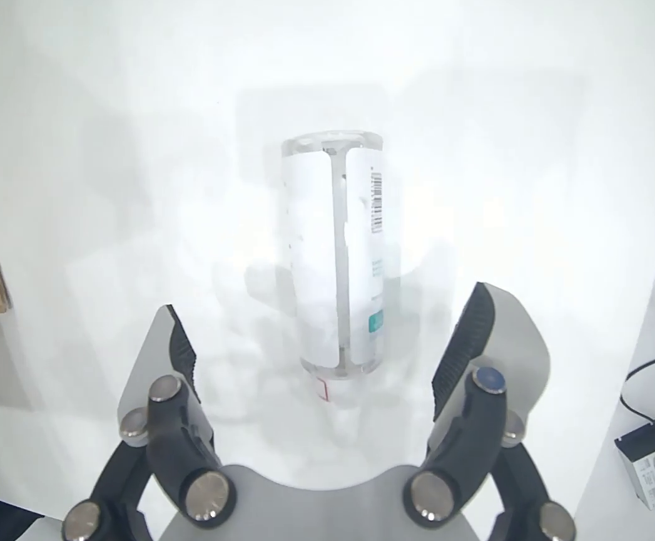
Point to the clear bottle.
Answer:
(334, 248)

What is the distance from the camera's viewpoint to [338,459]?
18.6 cm

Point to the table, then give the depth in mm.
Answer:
[507, 102], 120 mm

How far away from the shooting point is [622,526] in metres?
0.858

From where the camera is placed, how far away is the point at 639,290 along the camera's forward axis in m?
0.129

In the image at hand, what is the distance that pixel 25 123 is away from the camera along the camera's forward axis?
0.160 metres

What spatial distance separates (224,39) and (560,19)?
0.461ft

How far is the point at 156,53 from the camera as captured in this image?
0.139 m

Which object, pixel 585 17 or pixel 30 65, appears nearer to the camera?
pixel 585 17

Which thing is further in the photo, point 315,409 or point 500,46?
point 315,409

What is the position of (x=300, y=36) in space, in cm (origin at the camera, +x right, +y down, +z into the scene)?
(-1.2, -10.0, 12.7)

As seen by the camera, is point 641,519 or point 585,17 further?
point 641,519

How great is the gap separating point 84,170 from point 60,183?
0.019m

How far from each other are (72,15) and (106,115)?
0.171 ft

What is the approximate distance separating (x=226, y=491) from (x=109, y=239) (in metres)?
0.165

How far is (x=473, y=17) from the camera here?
11.4cm

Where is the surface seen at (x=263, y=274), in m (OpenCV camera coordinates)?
(-0.034, 0.004, 0.161)

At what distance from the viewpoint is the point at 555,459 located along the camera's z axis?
15.9cm

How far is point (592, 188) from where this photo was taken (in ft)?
0.400
